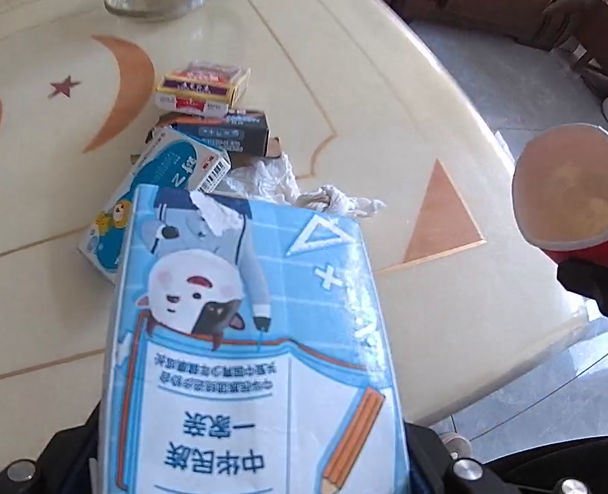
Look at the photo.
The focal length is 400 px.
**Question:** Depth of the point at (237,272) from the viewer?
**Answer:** 3.4 in

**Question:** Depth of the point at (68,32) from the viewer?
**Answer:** 15.3 in

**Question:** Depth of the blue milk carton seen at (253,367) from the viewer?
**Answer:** 2.9 in

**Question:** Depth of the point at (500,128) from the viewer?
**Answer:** 47.9 in

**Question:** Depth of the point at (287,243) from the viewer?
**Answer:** 3.8 in

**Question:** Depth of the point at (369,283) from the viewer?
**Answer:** 3.9 in

